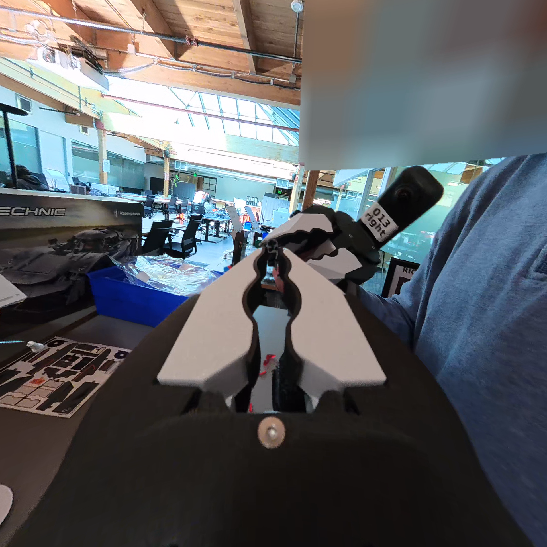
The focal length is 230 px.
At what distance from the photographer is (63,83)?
16.163 ft

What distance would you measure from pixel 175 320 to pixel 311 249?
0.632ft

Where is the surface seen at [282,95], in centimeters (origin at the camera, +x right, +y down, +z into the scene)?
(14.2, -282.2, 363.4)

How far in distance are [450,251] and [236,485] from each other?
1.245 feet

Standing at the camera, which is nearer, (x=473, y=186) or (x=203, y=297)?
(x=203, y=297)

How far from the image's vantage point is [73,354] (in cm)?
41.3

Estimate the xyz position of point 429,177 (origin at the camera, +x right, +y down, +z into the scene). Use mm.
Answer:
(144, -88, 212)

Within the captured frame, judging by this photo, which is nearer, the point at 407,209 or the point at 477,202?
the point at 407,209

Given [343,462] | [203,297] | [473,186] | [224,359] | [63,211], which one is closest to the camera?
[343,462]

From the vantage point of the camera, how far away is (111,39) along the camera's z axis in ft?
11.521

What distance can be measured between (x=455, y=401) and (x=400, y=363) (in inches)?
8.74

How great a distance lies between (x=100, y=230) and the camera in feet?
1.795

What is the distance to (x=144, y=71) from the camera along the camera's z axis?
143.80 inches

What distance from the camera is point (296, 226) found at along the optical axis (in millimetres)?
192

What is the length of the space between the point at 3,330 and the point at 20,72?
7.532m

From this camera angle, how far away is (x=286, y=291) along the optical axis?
0.108 m

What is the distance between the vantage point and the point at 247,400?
14.83 inches

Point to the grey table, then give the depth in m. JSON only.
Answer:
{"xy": [35, 444], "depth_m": 0.272}
